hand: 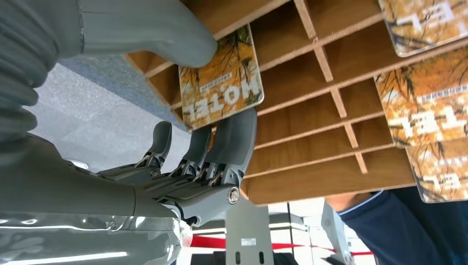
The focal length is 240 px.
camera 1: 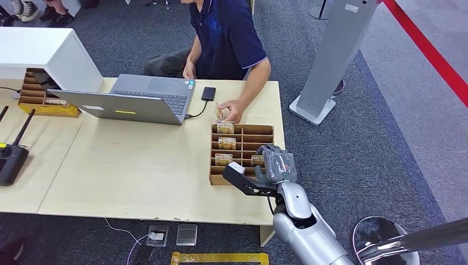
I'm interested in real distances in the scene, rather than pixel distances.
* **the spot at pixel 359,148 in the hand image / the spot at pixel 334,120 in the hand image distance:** 25 millimeters.
